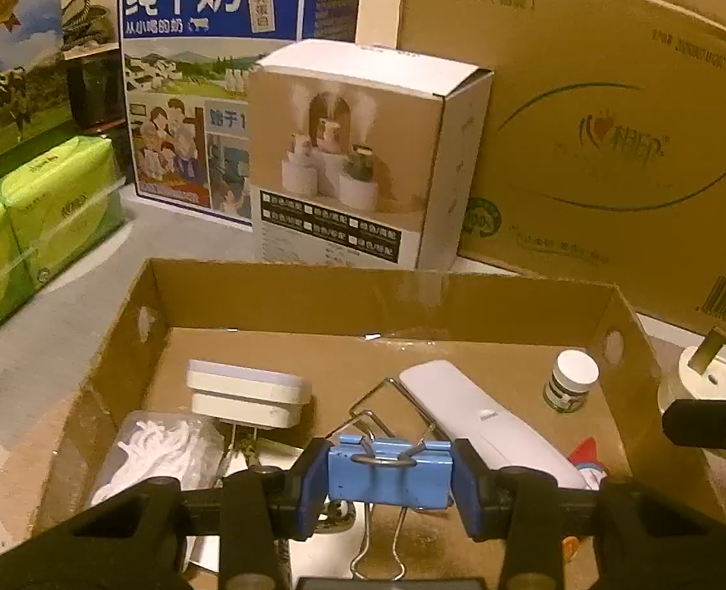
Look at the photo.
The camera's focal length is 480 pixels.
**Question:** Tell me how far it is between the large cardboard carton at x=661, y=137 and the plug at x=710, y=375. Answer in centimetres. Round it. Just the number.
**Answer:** 24

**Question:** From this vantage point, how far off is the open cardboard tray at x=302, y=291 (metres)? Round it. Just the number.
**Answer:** 0.32

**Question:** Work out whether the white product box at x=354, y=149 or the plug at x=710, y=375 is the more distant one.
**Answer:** white product box

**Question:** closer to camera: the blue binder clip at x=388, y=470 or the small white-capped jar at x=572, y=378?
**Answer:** blue binder clip

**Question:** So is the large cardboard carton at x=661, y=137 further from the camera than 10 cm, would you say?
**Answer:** yes

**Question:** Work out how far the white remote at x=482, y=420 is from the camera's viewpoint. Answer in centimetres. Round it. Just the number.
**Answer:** 25

